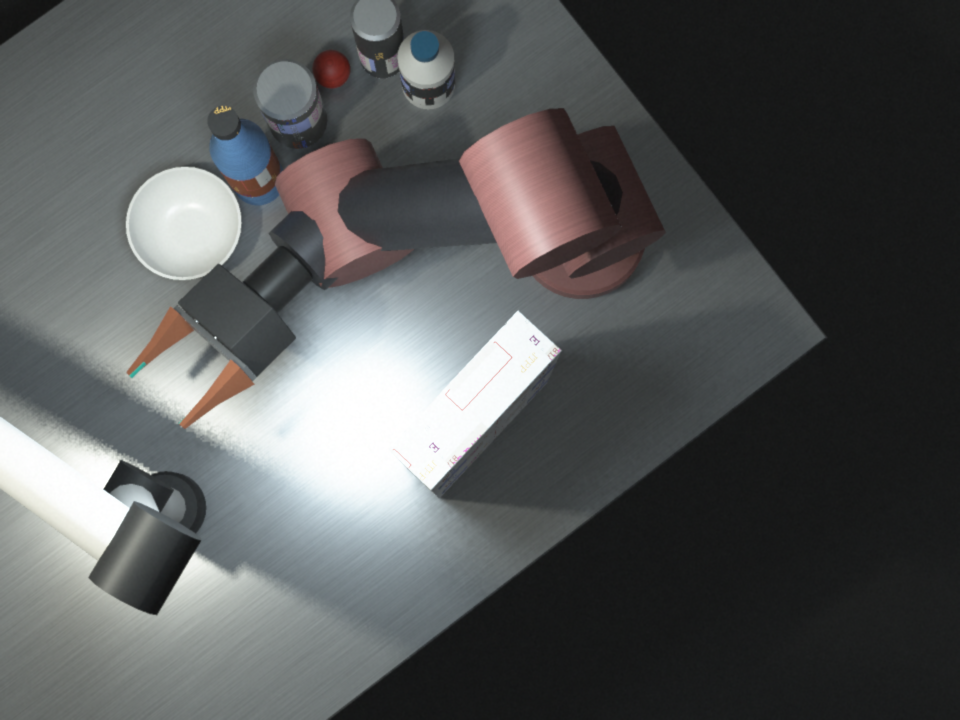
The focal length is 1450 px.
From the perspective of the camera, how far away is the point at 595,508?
159.2 cm

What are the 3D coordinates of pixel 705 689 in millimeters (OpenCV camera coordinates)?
(343, 501, 2212)

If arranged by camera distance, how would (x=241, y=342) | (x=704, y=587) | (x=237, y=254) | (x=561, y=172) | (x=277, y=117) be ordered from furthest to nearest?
(x=704, y=587) → (x=237, y=254) → (x=277, y=117) → (x=241, y=342) → (x=561, y=172)

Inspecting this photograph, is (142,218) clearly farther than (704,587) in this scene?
No

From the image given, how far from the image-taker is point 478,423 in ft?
4.325

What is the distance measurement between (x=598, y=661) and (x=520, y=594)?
156 mm

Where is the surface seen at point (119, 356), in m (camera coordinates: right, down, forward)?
(-0.399, -0.004, 1.611)

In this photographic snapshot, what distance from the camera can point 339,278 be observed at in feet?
4.871

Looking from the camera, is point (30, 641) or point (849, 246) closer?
point (30, 641)

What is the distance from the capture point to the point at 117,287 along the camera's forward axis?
1621mm

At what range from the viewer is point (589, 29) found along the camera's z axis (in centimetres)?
233.9

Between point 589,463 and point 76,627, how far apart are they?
585 mm

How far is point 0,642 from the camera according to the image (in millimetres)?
1573

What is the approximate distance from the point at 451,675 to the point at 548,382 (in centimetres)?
76.7

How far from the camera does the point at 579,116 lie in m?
1.646

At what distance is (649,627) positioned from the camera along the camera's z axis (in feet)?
7.295

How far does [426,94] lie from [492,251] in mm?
187
